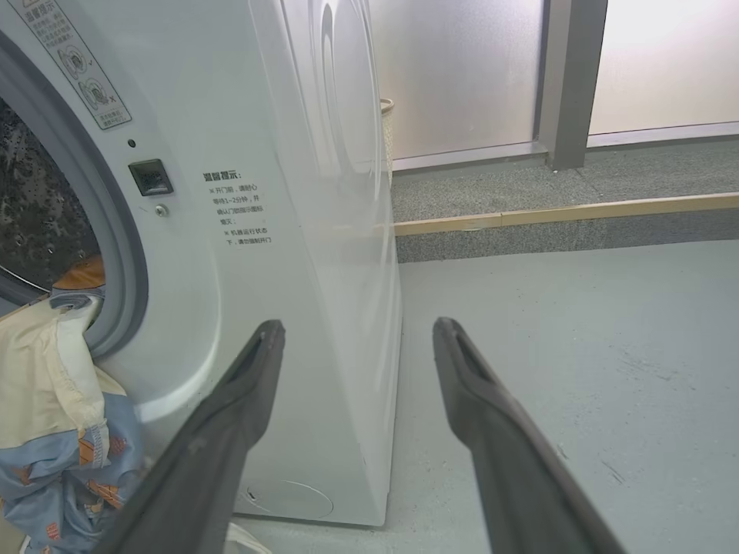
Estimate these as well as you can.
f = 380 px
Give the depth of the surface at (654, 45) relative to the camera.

93.2 centimetres

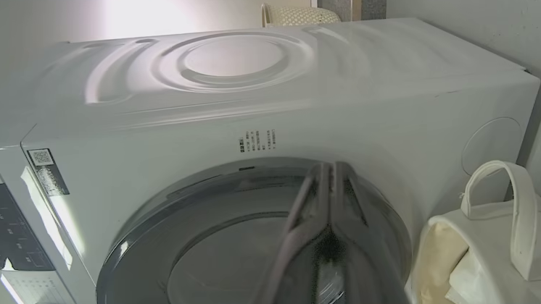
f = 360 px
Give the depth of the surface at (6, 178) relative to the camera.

45.8 centimetres

